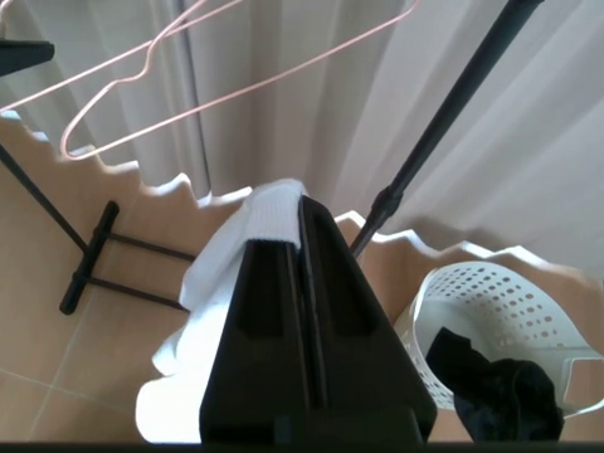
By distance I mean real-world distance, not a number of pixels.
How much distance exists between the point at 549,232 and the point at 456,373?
0.500 meters

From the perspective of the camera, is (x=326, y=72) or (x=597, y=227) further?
(x=597, y=227)

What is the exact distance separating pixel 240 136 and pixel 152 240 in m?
0.492

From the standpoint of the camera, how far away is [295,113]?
1.048 m

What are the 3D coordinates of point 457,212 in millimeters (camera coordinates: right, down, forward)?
(462, -44, 1278)

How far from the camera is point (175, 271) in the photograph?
4.369 feet

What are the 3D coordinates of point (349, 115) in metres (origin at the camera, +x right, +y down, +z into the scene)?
(0.110, -0.266, 0.992)

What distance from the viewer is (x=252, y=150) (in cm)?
126.4

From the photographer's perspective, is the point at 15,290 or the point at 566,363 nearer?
the point at 566,363

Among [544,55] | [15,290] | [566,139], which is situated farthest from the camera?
[15,290]

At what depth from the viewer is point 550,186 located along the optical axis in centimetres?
108.2

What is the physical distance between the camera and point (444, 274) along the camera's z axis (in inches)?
45.53

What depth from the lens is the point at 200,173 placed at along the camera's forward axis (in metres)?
1.304

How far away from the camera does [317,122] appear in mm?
1106

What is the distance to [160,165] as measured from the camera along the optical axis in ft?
4.457

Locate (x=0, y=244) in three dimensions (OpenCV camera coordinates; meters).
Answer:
(-1.023, 0.062, 1.285)

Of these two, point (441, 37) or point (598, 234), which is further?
point (598, 234)

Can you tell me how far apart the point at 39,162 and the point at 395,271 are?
4.424 feet

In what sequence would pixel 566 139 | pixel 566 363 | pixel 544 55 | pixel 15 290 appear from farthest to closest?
pixel 15 290 > pixel 566 363 > pixel 566 139 > pixel 544 55

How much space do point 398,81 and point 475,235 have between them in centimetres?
70.8

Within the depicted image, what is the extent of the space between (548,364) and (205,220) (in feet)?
3.569

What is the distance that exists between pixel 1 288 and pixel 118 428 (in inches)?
23.44

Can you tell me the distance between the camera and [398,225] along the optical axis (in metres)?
1.452
